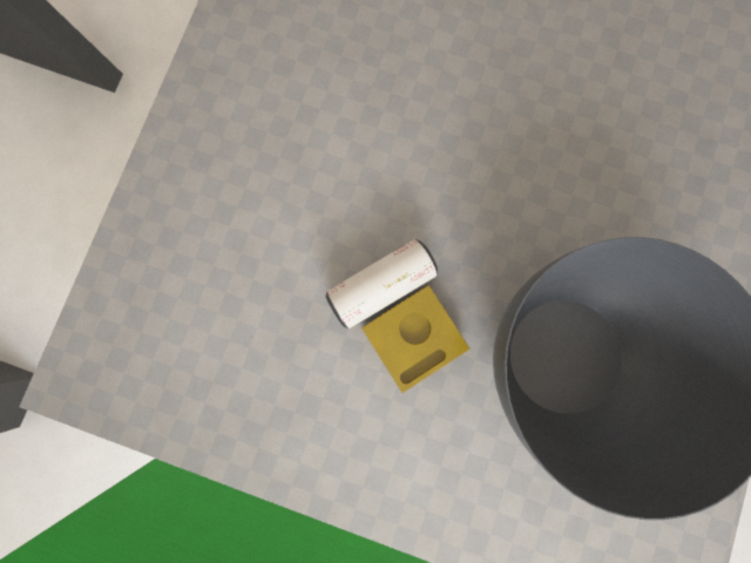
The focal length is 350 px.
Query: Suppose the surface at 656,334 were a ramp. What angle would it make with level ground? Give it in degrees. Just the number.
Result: 55
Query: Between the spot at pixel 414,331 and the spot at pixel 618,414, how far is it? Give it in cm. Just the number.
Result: 26.7
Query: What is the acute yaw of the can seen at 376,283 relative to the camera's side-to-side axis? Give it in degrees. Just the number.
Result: 31
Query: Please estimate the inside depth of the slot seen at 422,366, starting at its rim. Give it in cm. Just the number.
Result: 0.9
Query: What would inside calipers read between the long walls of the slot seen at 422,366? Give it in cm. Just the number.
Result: 1.5
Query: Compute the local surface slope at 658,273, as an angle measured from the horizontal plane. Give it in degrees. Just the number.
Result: 73
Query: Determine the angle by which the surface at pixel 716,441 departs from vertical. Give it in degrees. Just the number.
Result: 12
